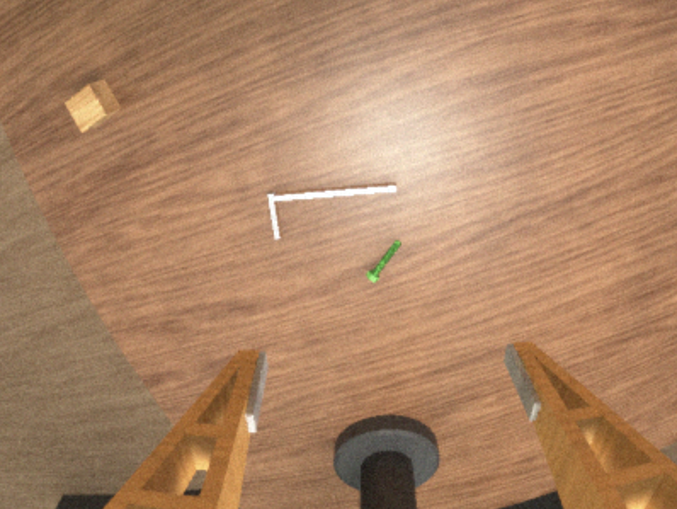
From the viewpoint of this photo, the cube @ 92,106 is 26.1 cm away.
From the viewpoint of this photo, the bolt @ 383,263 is 31.6 cm away.
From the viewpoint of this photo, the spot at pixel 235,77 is 27.3 cm away.
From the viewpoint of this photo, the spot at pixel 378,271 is 31.9 cm away.
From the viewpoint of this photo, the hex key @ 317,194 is 29.8 cm away.
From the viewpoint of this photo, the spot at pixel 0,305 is 134.5 cm away.
